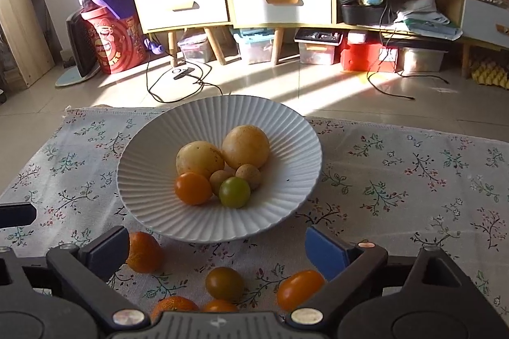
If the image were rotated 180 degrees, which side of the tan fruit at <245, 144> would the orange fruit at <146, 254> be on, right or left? right
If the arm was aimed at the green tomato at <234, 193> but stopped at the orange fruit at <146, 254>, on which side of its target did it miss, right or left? left
